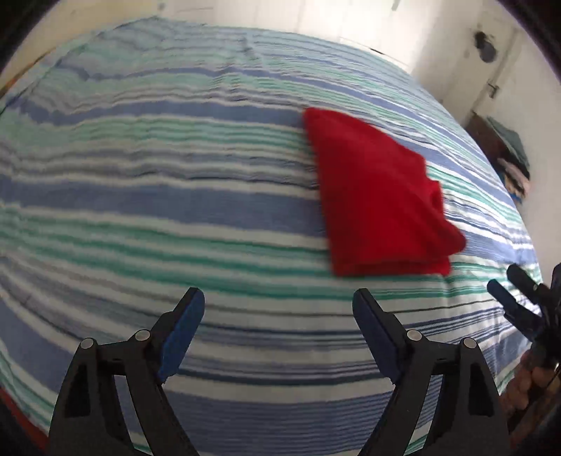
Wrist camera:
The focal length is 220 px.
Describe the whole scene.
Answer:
A wide surface covered in blue, green and white striped fabric fills most of the view, with a folded red cloth resting on it. Black gripper fingers show at the bottom, and more dark gripper parts appear at the right edge. The background is blurry, with what looks like greenery at the upper right.
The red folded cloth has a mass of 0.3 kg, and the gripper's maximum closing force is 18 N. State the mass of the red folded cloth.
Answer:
The red folded cloth has a mass of 0.3 kg.
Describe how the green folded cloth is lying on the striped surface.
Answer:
The folded cloth is red, not green, and it lies flat on the striped surface with one part sticking out to the side.
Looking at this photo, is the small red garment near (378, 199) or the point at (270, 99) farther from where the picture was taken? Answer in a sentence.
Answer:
Seen from the camera, of the small red garment near (378, 199) and the point at (270, 99) the further one is the point at (270, 99).
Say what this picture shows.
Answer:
A folded red piece of fabric lies on a striped cloth surface, with dark gripper fingers reaching in from the edges of the view.
